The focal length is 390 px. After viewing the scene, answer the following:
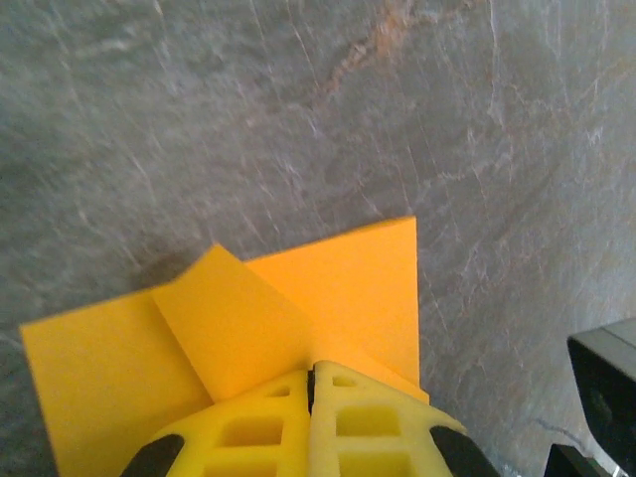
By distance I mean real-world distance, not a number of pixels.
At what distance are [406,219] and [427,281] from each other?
25mm

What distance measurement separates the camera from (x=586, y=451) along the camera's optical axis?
1.003 ft

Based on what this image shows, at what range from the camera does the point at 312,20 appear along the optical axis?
86 millimetres

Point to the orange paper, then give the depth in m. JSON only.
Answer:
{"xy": [328, 289], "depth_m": 0.098}

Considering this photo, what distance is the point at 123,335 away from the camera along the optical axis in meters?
0.066

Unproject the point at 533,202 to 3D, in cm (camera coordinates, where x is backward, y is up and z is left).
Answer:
(-18.2, 1.7, -10.3)

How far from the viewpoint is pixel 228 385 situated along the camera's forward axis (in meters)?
0.078

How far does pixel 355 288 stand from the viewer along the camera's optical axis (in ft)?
0.341

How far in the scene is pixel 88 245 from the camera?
0.061m

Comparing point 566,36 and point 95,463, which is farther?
point 566,36

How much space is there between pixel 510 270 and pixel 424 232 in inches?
2.86

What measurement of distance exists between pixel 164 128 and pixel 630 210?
1.293ft

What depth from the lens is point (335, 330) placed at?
100 mm

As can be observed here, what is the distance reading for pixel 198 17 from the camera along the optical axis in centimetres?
6.9

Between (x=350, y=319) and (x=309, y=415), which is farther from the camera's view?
(x=350, y=319)

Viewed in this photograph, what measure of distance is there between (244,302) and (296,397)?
0.070 feet

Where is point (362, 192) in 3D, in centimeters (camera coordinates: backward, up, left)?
(-10.3, 1.2, -1.3)

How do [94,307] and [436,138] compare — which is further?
[436,138]
